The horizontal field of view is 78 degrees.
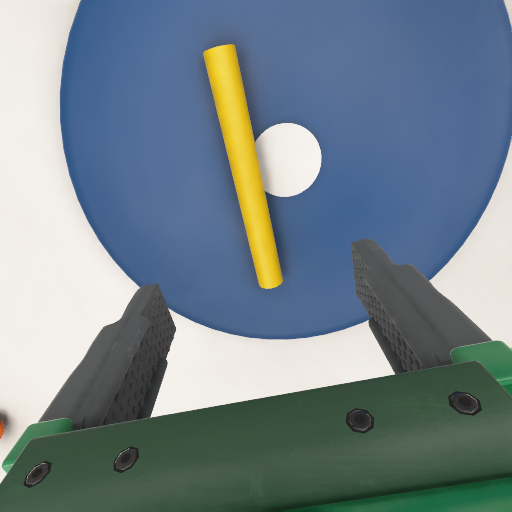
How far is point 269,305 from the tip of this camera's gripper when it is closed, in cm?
14.7

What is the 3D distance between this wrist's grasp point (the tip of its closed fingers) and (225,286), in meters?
0.140

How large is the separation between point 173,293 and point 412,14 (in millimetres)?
270

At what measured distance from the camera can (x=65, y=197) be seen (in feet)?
0.864

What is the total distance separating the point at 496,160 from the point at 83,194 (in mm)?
311

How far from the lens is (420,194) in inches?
10.18

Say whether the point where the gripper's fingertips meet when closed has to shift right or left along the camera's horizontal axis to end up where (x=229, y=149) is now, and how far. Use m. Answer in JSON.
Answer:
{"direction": "left", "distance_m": 0.020}

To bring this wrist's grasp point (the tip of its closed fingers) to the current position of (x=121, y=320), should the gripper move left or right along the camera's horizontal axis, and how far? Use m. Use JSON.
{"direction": "left", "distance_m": 0.054}

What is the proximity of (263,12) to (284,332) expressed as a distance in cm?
25.1

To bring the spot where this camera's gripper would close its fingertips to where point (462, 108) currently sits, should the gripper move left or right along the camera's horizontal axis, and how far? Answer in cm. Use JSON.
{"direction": "right", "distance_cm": 14.7}

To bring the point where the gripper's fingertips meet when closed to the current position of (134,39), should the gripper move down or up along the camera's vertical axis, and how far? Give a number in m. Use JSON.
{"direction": "up", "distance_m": 0.157}

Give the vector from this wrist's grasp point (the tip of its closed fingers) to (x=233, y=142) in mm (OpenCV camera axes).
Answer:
(-17, -96, 71)

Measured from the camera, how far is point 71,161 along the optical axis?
9.02 inches

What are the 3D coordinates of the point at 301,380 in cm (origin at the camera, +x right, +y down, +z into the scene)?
(5.1, 13.9, 35.5)

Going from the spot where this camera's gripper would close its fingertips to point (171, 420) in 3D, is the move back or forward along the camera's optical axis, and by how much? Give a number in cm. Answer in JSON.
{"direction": "back", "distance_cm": 8.9}

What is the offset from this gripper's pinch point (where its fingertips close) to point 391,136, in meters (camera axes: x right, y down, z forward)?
(0.103, -0.107, 0.090)

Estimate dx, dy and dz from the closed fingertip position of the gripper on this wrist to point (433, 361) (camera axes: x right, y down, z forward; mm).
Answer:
(42, 10, -76)

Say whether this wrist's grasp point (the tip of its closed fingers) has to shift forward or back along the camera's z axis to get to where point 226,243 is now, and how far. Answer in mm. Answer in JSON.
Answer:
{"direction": "forward", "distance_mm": 125}

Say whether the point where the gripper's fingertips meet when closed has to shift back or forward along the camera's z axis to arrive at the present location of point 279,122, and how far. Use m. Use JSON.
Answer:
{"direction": "forward", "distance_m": 0.085}

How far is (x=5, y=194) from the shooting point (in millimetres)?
261
